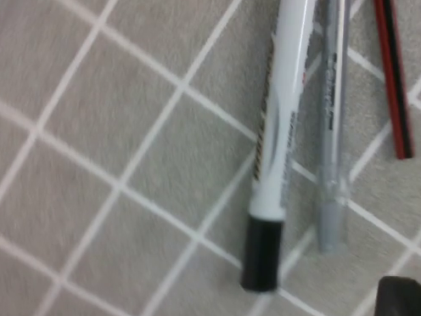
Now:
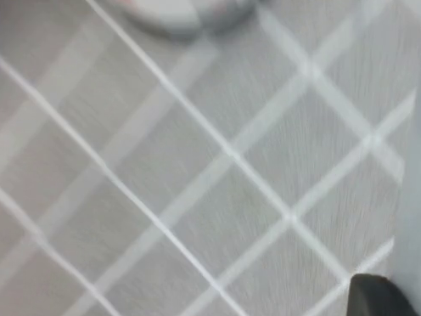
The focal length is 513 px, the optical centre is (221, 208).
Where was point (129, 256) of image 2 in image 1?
[9, 177]
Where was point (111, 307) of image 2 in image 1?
[7, 240]
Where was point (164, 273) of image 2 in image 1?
[56, 188]
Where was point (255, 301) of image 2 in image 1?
[167, 192]
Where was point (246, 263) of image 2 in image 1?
[146, 153]
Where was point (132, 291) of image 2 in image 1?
[26, 217]
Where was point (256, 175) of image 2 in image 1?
[130, 45]
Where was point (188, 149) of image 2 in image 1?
[40, 31]
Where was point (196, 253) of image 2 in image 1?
[87, 155]
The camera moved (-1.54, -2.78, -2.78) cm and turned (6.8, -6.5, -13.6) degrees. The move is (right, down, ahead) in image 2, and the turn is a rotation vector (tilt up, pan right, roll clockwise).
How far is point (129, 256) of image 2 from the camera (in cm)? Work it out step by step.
Same point in image 1: (9, 177)
Lens distortion: small
Without the rotation = (9, 177) rotated by (-6.8, 6.5, 13.6) degrees = (80, 197)
Disparity in y = 197 − 256 = -59 px
Pixels from centre = 197 − 208 = -11 px
Depth = (focal length × move down − pixels from centre × move ahead) / disparity = (513 × (-2.78) − (-11) × (-2.78)) / (-59) = (-1426.14 − 30.58) / (-59) = -1456.72 / (-59) = 24.7 cm
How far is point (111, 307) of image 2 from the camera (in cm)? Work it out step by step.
Same point in image 1: (7, 240)
Lens distortion: small
Without the rotation = (7, 240) rotated by (-6.8, 6.5, 13.6) degrees = (62, 256)
Disparity in y = 256 − 307 = -51 px
Pixels from centre = 256 − 208 = 48 px
Depth = (focal length × move down − pixels from centre × move ahead) / disparity = (513 × (-2.78) − 48 × (-2.78)) / (-51) = (-1426.14 − (-133.44)) / (-51) = -1292.7 / (-51) = 25.3 cm
